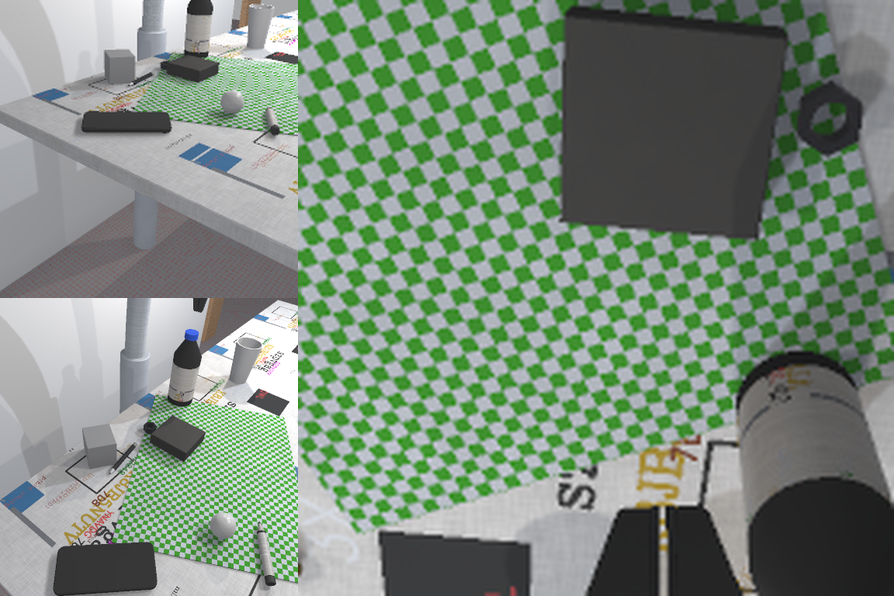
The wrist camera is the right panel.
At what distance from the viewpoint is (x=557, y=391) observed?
0.457 m

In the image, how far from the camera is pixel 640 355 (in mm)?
443

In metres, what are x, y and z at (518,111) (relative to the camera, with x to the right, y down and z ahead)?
(-0.033, -0.081, 0.397)

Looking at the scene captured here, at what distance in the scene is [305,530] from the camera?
51.7 cm

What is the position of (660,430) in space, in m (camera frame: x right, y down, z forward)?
(0.035, 0.072, 0.461)

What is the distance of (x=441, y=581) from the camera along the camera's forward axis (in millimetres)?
526

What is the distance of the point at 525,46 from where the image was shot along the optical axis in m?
0.385

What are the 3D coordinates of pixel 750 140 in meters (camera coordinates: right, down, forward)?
(0.065, -0.065, 0.363)

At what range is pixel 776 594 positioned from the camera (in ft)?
1.052

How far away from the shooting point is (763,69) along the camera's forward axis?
351mm

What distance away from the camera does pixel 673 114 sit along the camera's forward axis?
1.188 ft

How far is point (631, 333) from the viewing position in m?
0.438
